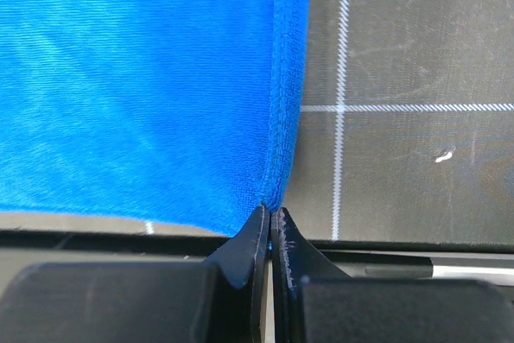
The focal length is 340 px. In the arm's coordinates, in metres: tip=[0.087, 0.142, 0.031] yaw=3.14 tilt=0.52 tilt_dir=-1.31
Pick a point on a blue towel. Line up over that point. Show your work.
Blue towel: pixel (149, 83)
Spot straight below the gripper: (272, 210)
Gap right in the image: about -0.061 m
Gap up in the image: about 0.054 m
Image right, in the arm's axes = (cos(yaw), sin(yaw)) = (cos(3.14), sin(3.14)) = (-1.000, 0.002)
Image up, in the arm's axes = (-sin(yaw), cos(yaw)) = (-0.002, -1.000)
Move = gap right * image right + gap up * image up = -0.061 * (-1.000, 0.002) + 0.054 * (-0.002, -1.000) = (0.061, -0.054) m
Goal = tip + move = (0.087, 0.142) + (0.061, -0.054) = (0.148, 0.088) m
Length of the move = sqrt(0.061^2 + (-0.054)^2) = 0.081 m
Already lined up (within 0.02 m)? 0.081 >= 0.02, so no
